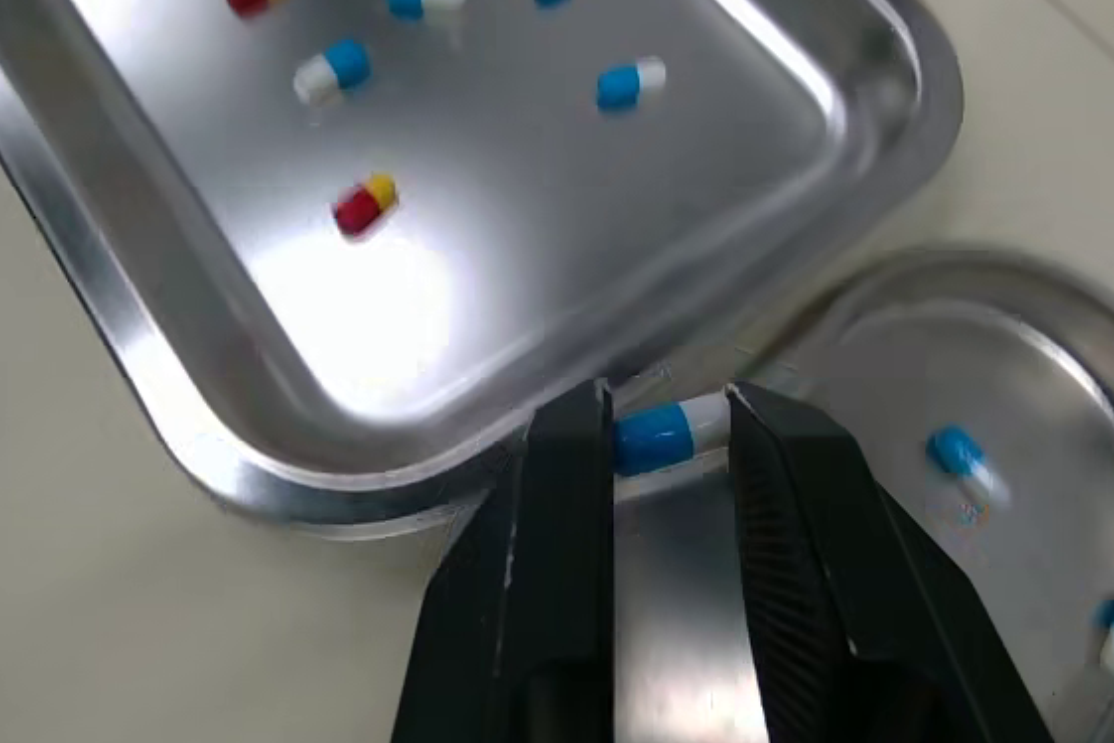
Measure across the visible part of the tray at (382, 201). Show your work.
True size ≈ 19.9 cm
Opposite edges: (28, 201), (894, 201)
Apparent size = 894 - 28 = 866 px
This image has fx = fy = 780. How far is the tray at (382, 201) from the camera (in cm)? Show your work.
Depth = focal length × true size / apparent size = 780 × 19.9 / 866 = 17.9 cm
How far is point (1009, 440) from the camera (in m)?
0.191
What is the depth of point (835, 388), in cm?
18.8
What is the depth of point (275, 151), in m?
0.205
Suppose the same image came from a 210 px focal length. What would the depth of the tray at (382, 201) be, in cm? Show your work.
Depth = focal length × true size / apparent size = 210 × 19.9 / 866 = 4.8 cm
